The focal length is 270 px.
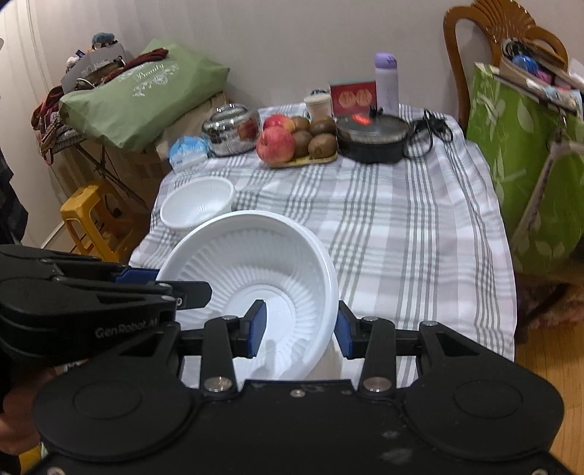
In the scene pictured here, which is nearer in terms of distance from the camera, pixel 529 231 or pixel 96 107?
pixel 529 231

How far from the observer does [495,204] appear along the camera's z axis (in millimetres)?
364

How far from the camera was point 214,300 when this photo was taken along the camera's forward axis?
0.631 feet

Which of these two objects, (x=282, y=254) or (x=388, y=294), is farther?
(x=388, y=294)

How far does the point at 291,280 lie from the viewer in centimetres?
18.4

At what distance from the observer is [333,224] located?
41.7 centimetres

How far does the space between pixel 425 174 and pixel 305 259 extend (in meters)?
0.414

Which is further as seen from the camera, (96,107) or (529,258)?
(96,107)

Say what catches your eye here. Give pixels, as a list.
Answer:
- yellow stool (91,215)

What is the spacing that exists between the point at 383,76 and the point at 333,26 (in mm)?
258

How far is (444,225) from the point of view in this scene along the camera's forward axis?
36.4 centimetres

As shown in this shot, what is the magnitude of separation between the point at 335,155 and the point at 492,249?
354 mm

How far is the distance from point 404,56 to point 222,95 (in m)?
0.649

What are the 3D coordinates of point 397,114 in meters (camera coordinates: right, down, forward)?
(0.291, -0.376, 0.713)

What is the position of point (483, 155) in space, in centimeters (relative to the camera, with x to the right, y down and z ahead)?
(37.7, -17.4, 44.7)

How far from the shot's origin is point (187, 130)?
0.752 metres

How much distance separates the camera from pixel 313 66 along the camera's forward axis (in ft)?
2.573

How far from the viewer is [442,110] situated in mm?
753
